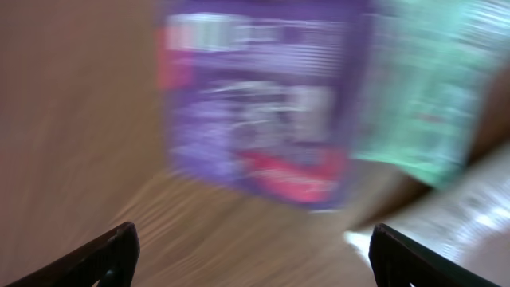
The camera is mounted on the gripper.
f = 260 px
> If the picture were mirrored vertically, on which side of the purple-blue pack would the green packet near (x=436, y=64) show up, left or right?
Right.
> Sweeping the purple-blue pack farther from the green packet near (x=436, y=64): fingers go on which side of the purple-blue pack, left or right, in the camera view?
Right.
